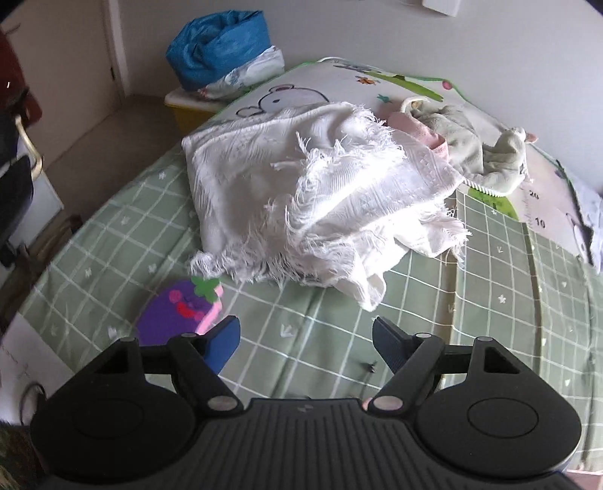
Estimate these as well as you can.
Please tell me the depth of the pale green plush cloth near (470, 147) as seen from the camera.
484 millimeters

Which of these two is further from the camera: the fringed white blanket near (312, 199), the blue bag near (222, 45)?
The blue bag

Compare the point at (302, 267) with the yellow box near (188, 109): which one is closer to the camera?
The point at (302, 267)

